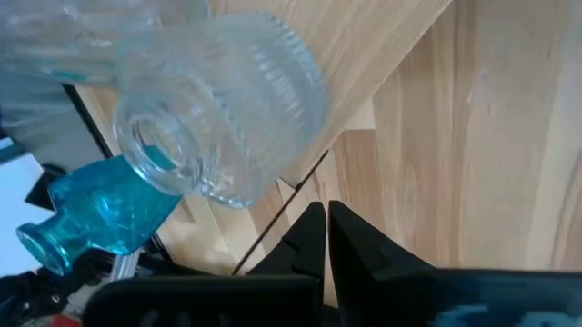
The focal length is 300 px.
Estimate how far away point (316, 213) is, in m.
0.092
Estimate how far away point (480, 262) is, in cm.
20.8
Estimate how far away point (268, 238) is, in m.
0.301
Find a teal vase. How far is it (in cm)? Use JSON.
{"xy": [112, 208], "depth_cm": 23.3}
